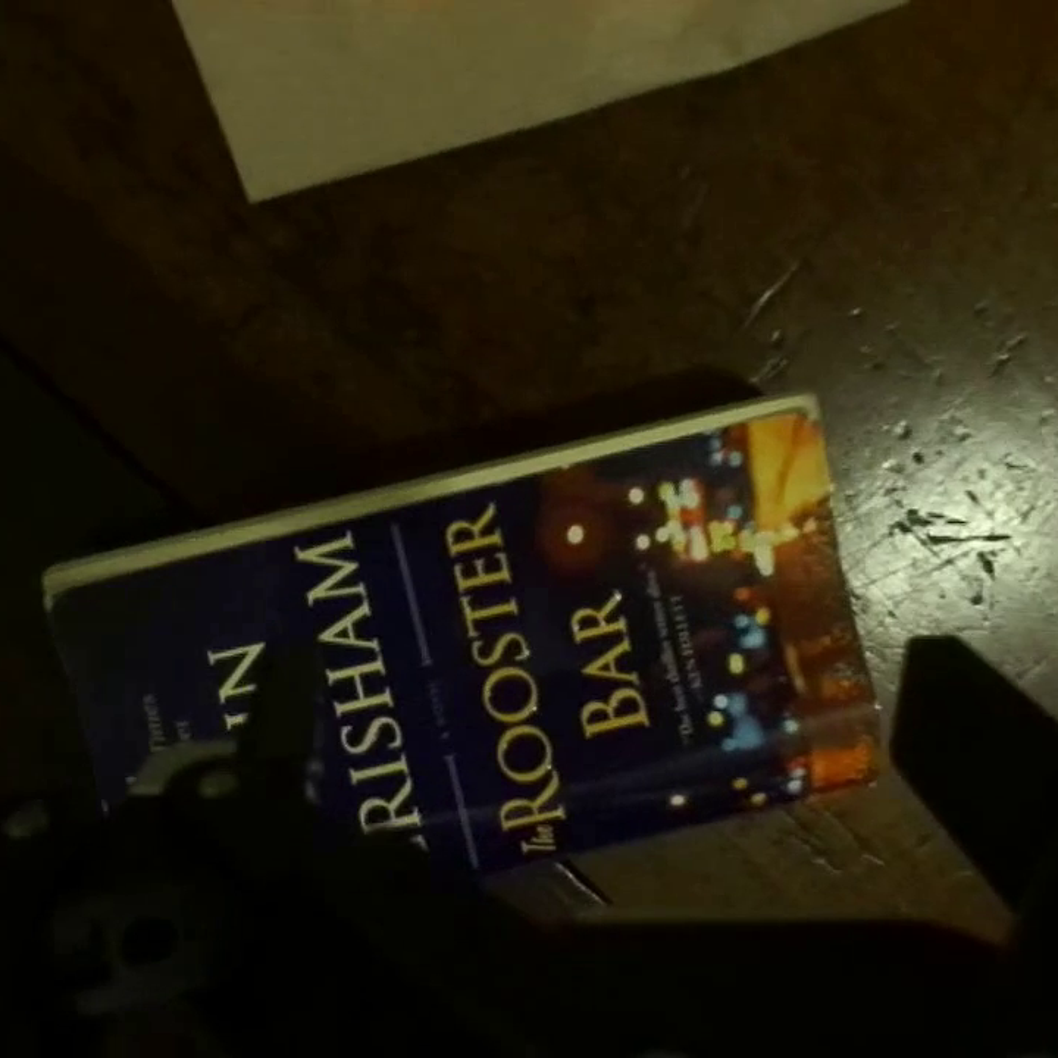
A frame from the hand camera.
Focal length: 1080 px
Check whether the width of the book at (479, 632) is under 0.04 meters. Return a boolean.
false
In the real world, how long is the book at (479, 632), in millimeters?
188 millimeters
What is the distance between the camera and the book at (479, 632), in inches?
10.3 inches
